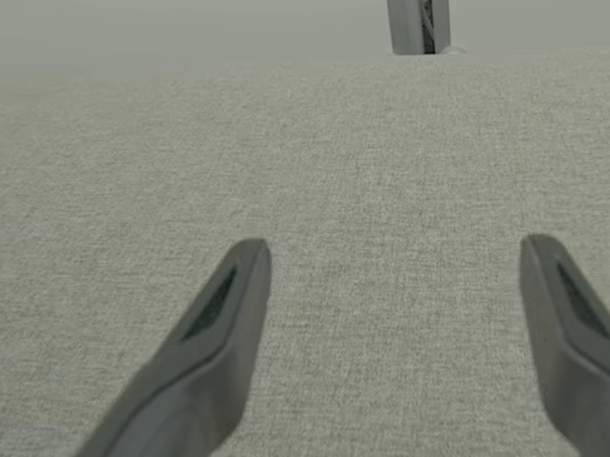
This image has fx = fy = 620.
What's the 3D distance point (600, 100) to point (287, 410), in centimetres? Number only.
22.1

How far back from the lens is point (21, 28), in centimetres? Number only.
75.5

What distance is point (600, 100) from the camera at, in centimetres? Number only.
29.4

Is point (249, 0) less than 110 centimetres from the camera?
Yes.

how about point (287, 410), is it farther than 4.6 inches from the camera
Yes.

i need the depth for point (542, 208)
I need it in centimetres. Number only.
23.3

